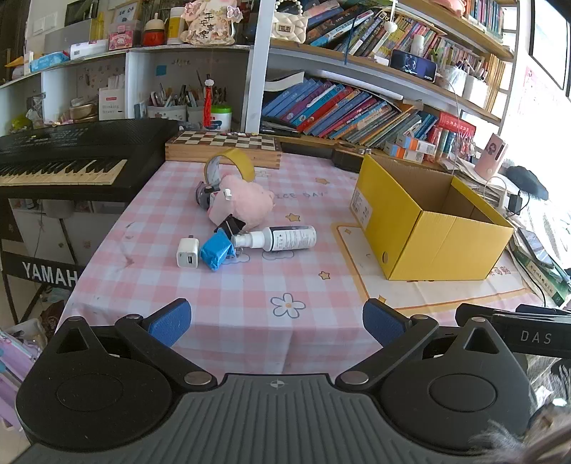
Along the camera's optical axis, how much farther is the spot at pixel (271, 68) than the spot at pixel (102, 177)? Tell me briefly. Answer: My estimate is 0.368 m.
Distance from the spot at pixel (321, 370) to the spot at pixel (341, 253)? Tell me briefly. Answer: 0.178 m
Where in the image do you see the black Yamaha keyboard, and how far from the camera (in metres)? Answer: (64, 161), 0.526 m
Give me the direct distance from the spot at pixel (385, 115) to the open yellow cardboard box near (439, 232). Tell me briefly. Answer: 0.645 m or so.
